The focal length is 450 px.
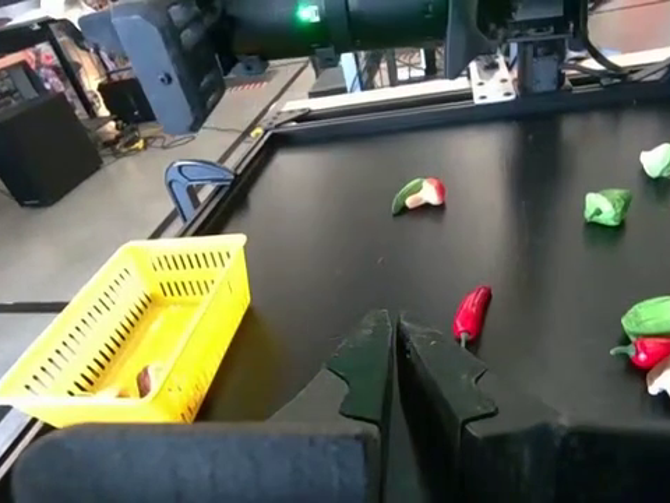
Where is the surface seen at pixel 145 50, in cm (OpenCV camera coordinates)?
(-7.5, -8.0, 18.3)

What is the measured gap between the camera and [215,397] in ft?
0.969

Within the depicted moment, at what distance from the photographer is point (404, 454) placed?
22.8 cm

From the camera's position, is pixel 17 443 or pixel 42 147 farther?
pixel 42 147

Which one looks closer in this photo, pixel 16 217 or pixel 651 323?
pixel 651 323

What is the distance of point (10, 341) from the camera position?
185.1 cm

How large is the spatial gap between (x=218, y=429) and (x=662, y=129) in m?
0.542

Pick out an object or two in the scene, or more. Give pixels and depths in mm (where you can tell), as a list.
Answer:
- yellow mesh basket (131,333)
- red pepper (472,310): 291 mm

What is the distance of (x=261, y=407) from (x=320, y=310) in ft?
0.282

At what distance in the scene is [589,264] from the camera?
0.312 metres

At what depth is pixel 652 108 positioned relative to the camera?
0.475m

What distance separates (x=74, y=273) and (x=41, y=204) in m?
1.088

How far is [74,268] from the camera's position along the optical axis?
2215 millimetres

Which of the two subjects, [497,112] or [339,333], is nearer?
[339,333]

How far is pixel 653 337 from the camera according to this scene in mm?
240

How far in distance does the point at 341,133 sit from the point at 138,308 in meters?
0.357

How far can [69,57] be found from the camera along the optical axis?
3785 millimetres

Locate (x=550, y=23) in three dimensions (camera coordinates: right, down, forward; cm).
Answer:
(23.5, -24.9, 48.0)
